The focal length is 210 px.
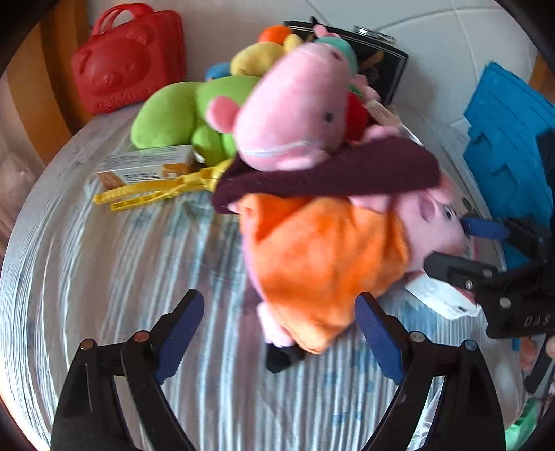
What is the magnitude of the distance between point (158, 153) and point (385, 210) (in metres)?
0.232

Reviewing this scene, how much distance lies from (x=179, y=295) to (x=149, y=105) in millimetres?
218

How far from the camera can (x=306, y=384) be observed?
0.150 meters

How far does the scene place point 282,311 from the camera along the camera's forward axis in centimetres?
13.4

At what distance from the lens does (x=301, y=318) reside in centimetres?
13.3

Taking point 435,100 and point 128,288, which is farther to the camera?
point 435,100

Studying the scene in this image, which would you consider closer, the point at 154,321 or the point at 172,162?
the point at 154,321

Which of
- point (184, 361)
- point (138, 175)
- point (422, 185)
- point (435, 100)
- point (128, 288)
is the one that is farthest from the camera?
point (435, 100)

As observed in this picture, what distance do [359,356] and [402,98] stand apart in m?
0.663

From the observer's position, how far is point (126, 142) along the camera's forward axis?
297 millimetres

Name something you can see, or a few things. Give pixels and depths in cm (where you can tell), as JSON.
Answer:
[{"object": "red bear case", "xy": [128, 59]}, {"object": "orange dress", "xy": [323, 257], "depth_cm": 13.0}, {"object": "small orange box", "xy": [146, 167], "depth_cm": 19.8}, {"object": "green plush", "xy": [173, 115], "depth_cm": 19.0}, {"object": "blue foam block", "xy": [506, 132]}]

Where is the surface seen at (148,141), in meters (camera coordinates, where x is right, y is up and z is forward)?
(-0.141, 0.102, 0.188)

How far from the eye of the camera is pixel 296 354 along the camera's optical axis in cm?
15.5

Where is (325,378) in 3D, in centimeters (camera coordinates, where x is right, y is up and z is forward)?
(4.3, -12.7, 15.3)

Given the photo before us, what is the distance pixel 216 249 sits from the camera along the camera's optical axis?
210 mm

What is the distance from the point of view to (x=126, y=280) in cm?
18.1

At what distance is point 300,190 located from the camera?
127 millimetres

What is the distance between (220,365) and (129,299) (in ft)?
0.373
